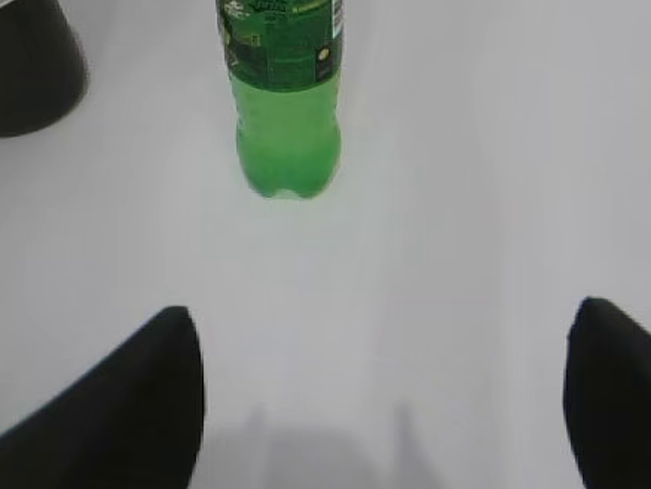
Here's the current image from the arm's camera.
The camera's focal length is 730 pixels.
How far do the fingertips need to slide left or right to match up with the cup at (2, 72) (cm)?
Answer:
left 19.7 centimeters
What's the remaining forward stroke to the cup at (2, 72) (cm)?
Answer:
28.4 centimeters
